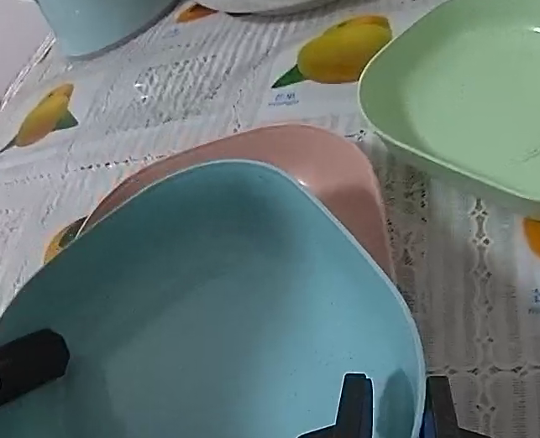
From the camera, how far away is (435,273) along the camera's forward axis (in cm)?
18.7

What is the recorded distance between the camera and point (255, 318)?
0.158 m

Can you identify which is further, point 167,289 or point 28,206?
point 28,206

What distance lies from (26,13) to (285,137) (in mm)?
524

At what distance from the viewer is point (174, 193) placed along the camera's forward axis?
0.171m

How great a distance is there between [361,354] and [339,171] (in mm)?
82

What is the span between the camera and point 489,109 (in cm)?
22.9

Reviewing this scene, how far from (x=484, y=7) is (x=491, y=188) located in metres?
0.133

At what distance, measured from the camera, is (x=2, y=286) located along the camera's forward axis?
27.7 cm

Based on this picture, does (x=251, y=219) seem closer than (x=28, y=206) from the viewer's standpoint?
Yes

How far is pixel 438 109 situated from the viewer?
0.240 meters

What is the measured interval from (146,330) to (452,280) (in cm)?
11.2

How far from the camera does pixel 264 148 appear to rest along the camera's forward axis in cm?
21.9

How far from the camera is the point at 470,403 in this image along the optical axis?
152 millimetres

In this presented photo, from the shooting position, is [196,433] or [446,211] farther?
[446,211]

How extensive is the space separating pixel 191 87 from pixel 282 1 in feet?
0.261

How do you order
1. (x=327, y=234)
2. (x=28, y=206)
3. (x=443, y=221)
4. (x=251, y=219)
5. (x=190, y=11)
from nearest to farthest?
1. (x=327, y=234)
2. (x=251, y=219)
3. (x=443, y=221)
4. (x=28, y=206)
5. (x=190, y=11)

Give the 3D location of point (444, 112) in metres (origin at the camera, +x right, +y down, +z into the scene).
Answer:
(0.083, -0.053, 0.237)

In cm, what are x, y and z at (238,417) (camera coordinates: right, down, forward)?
(-1.1, 5.8, 14.6)

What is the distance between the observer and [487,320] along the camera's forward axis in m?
0.168

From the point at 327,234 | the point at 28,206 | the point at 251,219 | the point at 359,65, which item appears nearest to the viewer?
the point at 327,234

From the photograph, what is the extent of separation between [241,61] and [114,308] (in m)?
0.201

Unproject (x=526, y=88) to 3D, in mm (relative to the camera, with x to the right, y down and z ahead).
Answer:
(125, -68, 231)
